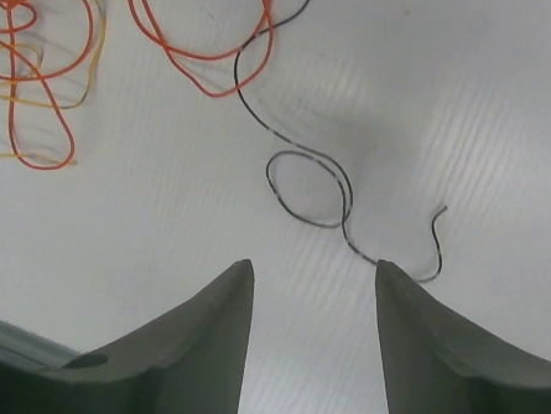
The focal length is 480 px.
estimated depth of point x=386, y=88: 9.8 in
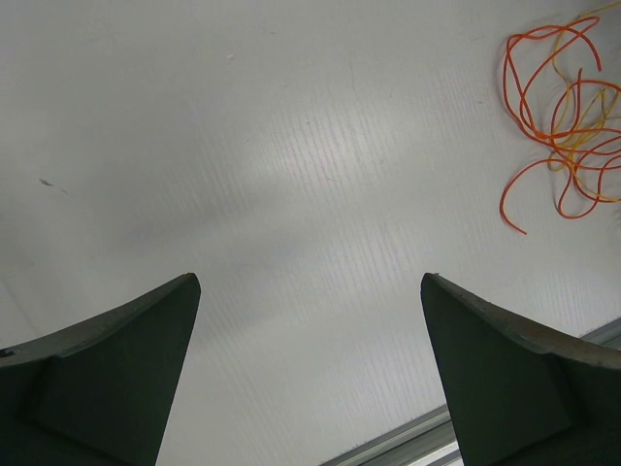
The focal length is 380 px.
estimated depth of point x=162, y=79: 9.0 in
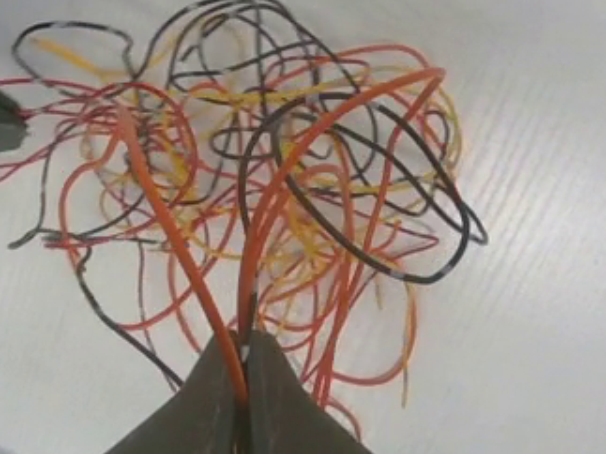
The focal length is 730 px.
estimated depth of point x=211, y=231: 11.9 in
